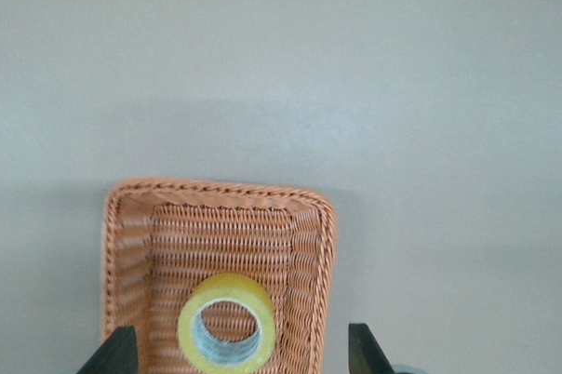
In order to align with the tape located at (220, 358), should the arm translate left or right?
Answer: left
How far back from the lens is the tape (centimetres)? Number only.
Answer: 42.1
